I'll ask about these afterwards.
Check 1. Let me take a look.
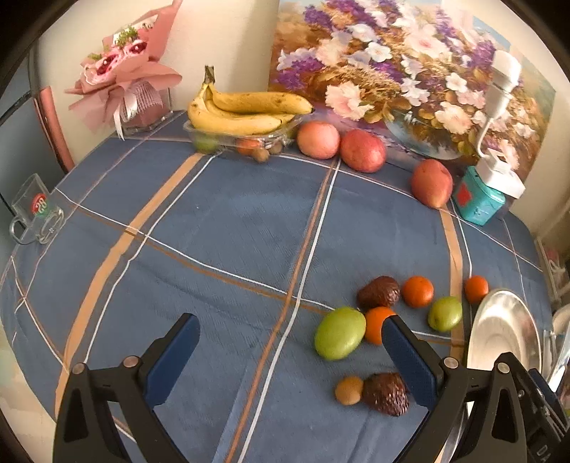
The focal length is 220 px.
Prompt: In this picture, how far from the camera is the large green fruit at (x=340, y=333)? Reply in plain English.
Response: 165 mm from the camera.

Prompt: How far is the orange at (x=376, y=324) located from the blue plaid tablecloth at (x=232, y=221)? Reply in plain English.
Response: It comes to 196 mm.

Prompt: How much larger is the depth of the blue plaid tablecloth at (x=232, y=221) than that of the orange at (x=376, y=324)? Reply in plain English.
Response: About 81 mm further away.

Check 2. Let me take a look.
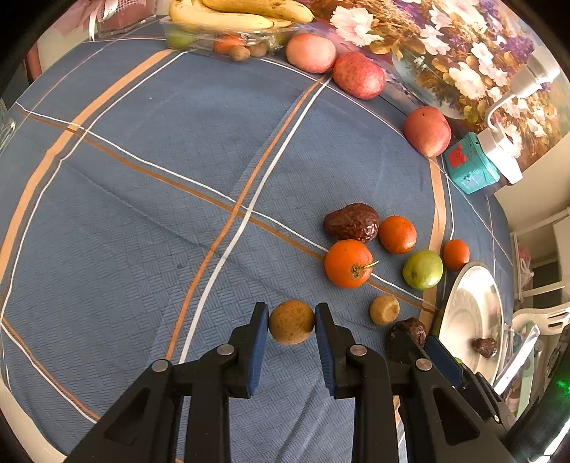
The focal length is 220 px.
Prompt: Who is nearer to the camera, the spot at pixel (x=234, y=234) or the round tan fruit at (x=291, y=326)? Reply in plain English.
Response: The round tan fruit at (x=291, y=326), I think.

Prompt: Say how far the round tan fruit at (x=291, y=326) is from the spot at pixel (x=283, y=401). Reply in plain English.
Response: Estimated: 74 mm.

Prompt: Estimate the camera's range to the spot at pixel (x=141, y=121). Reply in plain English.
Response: Roughly 146 mm from the viewpoint.

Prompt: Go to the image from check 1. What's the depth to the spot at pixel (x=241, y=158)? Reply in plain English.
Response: About 323 mm from the camera.

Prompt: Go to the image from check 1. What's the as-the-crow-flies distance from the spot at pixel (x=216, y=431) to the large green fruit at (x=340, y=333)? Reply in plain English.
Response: approx 143 mm

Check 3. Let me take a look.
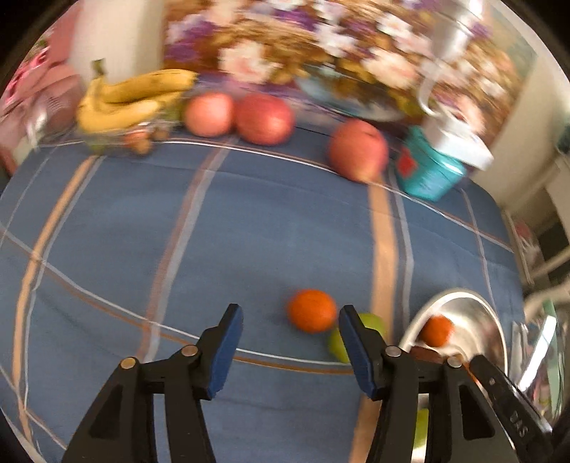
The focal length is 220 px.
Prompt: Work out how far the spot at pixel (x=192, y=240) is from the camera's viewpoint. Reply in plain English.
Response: Somewhere near 195 mm.

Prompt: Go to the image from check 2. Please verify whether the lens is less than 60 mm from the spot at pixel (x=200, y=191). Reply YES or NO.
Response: NO

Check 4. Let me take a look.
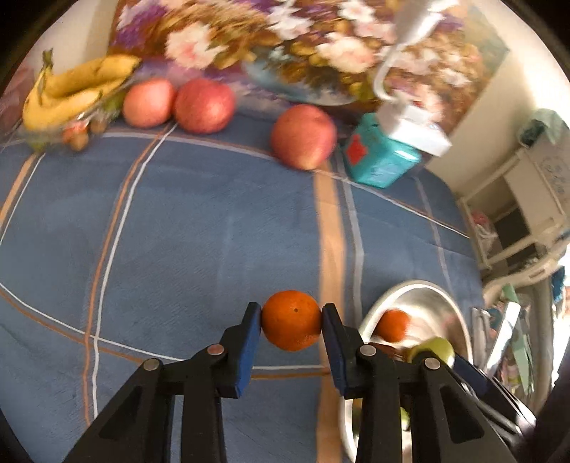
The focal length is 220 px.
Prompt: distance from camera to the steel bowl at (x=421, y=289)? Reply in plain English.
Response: Looks like 213 mm.

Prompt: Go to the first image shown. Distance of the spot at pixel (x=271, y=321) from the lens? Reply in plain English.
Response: About 198 mm from the camera.

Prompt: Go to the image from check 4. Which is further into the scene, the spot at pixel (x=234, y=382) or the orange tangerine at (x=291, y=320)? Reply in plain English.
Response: The orange tangerine at (x=291, y=320) is further.

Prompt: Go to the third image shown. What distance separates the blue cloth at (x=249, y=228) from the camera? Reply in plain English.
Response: Approximately 208 mm.

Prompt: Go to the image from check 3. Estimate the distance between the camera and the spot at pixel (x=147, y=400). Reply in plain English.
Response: Estimated at 54 mm.

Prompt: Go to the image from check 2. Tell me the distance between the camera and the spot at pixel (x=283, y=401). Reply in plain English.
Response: The depth is 133 mm.

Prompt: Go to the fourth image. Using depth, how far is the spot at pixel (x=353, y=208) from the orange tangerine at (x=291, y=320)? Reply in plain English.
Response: Roughly 183 mm in a straight line.

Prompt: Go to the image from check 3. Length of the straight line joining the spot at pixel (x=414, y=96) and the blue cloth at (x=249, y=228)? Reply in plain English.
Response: I'd say 301 mm.

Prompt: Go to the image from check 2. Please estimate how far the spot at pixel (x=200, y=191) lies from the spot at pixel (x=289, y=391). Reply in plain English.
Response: Best guess: 162 mm.

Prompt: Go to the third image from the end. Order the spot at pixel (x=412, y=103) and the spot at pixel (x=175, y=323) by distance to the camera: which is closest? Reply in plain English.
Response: The spot at pixel (x=175, y=323) is closer to the camera.

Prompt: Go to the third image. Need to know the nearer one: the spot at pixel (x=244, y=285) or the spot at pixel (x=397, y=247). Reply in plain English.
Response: The spot at pixel (x=244, y=285) is nearer.

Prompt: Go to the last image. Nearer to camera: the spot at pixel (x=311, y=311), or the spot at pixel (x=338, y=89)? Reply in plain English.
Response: The spot at pixel (x=311, y=311) is in front.

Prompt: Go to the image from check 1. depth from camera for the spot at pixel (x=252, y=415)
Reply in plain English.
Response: The depth is 147 mm.

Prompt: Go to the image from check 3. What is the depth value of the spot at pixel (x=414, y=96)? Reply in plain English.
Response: Around 221 mm.

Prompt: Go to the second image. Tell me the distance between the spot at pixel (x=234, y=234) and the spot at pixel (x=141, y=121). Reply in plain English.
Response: Approximately 150 mm.

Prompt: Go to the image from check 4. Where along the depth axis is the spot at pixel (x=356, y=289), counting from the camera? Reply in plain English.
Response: The camera is 212 mm from the spot at pixel (x=356, y=289).

